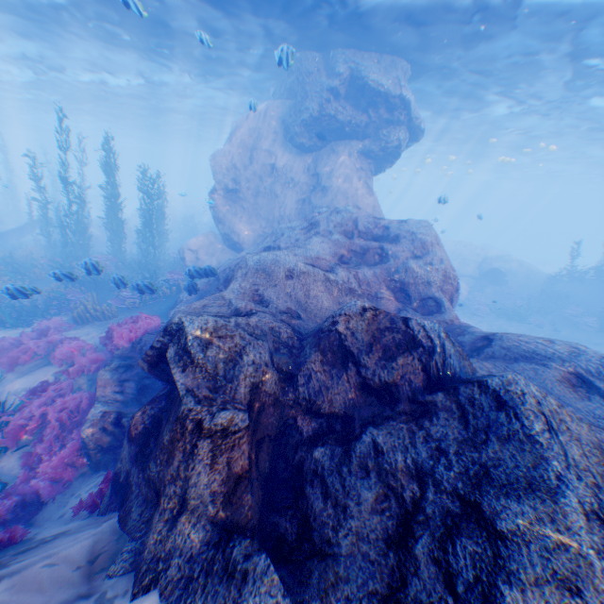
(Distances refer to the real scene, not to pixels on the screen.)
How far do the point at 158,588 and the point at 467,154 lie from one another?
4465 cm

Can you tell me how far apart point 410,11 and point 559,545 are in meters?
15.9

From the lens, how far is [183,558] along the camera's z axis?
2740 mm

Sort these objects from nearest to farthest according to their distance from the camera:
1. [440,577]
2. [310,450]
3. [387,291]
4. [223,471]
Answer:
[440,577], [223,471], [310,450], [387,291]

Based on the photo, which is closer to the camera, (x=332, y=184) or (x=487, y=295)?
(x=332, y=184)

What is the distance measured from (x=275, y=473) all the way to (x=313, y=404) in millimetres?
1017

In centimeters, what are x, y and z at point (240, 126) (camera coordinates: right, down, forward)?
(-346, -981, 1692)

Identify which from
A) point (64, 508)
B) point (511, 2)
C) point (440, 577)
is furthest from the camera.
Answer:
point (511, 2)

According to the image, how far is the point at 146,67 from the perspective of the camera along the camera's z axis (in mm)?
19281

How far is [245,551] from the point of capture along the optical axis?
2611 mm

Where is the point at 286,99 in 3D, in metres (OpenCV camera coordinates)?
(-0.88, -11.50, 17.16)

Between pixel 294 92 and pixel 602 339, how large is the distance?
22341 mm

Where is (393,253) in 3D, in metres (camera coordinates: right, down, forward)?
(2.86, -1.52, 9.47)

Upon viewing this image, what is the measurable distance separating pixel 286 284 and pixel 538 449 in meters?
5.41

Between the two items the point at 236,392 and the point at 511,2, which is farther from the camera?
the point at 511,2

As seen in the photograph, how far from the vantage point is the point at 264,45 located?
15039 millimetres

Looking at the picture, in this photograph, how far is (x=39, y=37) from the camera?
54.2 feet

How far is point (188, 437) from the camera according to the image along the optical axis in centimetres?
324

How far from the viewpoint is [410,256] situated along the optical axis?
30.3ft

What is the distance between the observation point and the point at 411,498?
2.90m

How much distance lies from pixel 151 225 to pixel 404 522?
59.5 feet

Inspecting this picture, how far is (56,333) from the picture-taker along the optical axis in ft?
32.1
